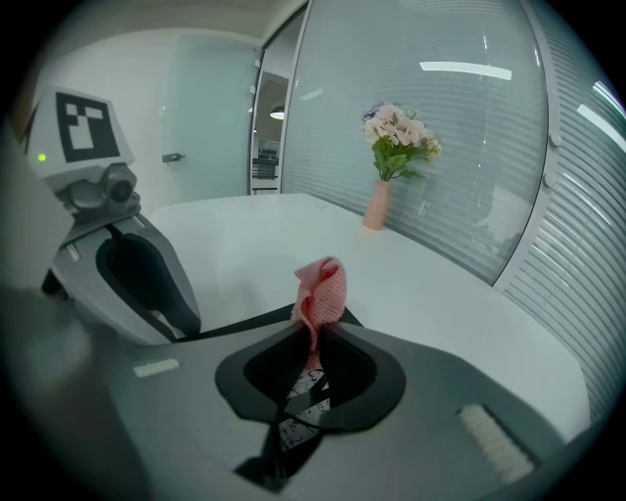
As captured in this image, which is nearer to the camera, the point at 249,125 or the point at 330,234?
the point at 330,234

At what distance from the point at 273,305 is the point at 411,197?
42.3 centimetres

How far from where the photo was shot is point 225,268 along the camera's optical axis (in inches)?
7.14

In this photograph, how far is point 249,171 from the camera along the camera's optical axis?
1.498m

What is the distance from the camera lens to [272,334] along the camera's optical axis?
0.254ft

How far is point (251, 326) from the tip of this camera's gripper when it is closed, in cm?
4.7

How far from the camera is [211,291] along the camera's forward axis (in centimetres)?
14.7

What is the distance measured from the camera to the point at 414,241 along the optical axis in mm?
374

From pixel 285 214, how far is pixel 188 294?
1.042 ft

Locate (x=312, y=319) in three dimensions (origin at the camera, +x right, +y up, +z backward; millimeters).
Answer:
(-1, -51, -97)

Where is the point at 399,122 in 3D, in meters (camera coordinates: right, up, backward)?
(0.155, 0.228, -0.199)

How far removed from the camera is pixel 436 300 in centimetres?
17.3

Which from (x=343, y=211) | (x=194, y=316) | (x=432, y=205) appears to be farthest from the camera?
(x=343, y=211)

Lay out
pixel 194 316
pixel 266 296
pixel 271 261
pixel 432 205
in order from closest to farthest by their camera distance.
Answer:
pixel 194 316, pixel 266 296, pixel 271 261, pixel 432 205

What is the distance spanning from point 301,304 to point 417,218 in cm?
40.3

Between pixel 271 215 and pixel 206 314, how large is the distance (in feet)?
0.942

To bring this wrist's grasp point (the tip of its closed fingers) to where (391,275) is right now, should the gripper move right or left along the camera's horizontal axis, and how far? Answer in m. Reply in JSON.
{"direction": "right", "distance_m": 0.129}

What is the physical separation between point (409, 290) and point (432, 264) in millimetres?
134

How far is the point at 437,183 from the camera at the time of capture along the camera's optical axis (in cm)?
28.8

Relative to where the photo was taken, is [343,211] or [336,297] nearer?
[336,297]

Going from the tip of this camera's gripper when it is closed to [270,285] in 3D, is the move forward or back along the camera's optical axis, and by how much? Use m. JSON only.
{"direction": "forward", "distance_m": 0.064}

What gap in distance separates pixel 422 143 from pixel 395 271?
265 mm

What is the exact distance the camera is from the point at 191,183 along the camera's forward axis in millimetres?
1210

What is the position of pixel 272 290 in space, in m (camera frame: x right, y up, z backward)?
(-0.049, -0.050, -0.165)

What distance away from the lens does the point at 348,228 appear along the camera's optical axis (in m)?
0.356

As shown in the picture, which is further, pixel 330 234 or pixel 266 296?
pixel 330 234

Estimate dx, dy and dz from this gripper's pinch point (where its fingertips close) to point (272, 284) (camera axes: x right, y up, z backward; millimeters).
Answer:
(-44, 8, -66)
